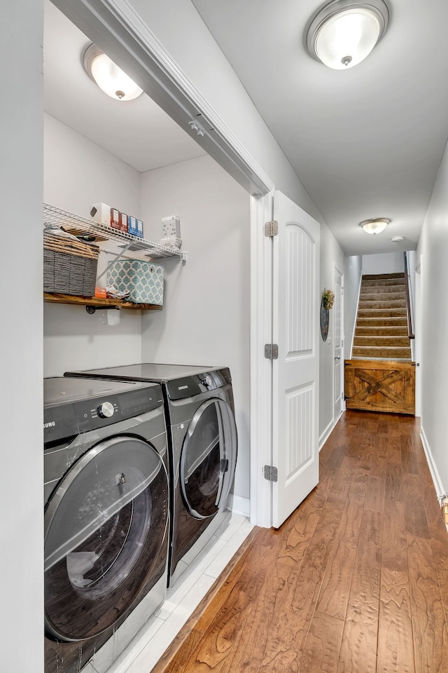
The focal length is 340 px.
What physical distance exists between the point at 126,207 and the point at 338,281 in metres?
3.22

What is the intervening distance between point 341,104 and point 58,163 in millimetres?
1622

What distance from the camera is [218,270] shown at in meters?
2.29

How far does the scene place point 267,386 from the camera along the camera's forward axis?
2.04m

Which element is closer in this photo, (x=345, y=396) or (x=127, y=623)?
(x=127, y=623)

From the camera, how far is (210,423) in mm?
1777

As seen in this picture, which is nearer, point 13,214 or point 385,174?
point 13,214

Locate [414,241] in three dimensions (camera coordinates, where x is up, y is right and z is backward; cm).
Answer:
(131, 263, -471)

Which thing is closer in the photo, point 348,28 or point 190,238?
point 348,28

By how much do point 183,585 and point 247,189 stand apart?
2.08 metres

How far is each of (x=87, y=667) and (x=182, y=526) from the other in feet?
1.83

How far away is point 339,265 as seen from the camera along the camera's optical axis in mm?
4781

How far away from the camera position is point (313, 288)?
8.41ft

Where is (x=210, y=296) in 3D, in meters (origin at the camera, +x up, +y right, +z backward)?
(0.27, -0.09, -2.32)

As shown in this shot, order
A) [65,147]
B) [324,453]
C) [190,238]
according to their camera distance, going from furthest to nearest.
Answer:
[324,453] → [190,238] → [65,147]

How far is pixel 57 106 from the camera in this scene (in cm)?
186

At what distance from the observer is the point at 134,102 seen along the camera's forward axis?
1.82 meters

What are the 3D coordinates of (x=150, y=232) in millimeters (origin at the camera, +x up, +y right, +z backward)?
(791, -557, -2590)

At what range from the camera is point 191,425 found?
5.17 ft

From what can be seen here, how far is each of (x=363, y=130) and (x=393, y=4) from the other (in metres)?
0.88

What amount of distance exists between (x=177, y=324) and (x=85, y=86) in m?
1.43

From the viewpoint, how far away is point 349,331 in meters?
6.15

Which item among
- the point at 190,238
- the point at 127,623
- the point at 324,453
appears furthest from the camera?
the point at 324,453
